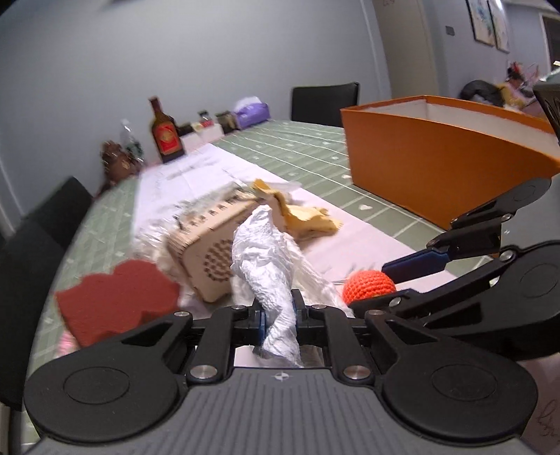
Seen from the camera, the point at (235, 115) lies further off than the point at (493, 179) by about eight hundred forty-three millimetres.
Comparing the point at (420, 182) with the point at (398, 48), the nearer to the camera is the point at (420, 182).
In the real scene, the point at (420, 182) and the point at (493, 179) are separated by ninety-four millimetres, point to point.
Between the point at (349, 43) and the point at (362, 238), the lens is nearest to the point at (362, 238).
